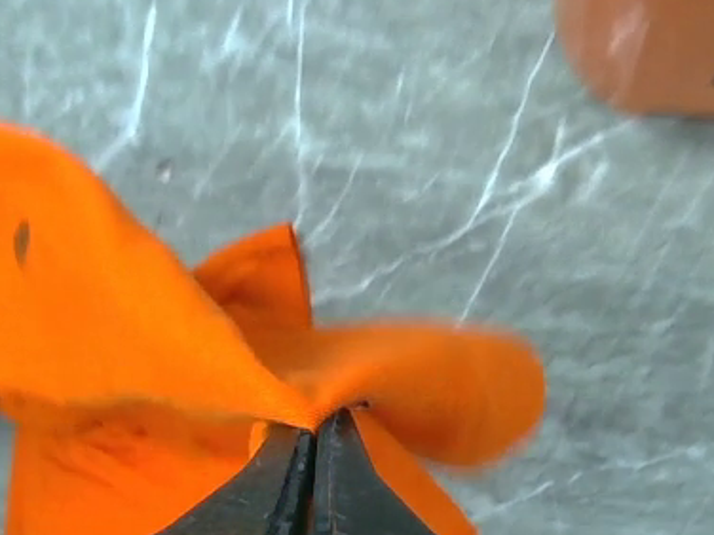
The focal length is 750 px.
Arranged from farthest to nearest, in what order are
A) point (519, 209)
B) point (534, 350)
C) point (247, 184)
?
point (247, 184), point (519, 209), point (534, 350)

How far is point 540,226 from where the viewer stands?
0.419m

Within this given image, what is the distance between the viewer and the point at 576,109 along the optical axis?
0.436m

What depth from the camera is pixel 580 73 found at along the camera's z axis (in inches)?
16.89

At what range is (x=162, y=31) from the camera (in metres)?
0.512

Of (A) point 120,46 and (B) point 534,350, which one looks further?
(A) point 120,46

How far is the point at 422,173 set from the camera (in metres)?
0.443

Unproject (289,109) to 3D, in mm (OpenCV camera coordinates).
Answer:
(-42, -98, 474)

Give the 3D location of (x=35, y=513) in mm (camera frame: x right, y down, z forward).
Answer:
(-184, 140, 412)

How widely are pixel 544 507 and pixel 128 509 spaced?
0.726 feet

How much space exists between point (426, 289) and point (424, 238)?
3.0cm

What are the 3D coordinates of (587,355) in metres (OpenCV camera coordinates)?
(0.122, 0.047, 0.392)

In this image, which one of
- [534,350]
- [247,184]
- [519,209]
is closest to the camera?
[534,350]

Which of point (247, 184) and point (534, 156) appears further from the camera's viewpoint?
point (247, 184)

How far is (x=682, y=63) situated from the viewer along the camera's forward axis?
34.7cm

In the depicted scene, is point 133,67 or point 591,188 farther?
point 133,67

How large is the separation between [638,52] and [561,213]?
0.097 meters

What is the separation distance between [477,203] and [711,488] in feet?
0.632

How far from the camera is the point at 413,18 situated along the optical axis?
0.476 m

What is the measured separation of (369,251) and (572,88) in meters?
0.150

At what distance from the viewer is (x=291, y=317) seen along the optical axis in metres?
0.423

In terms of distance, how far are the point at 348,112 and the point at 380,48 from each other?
0.153ft

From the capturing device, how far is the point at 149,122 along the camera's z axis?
493mm
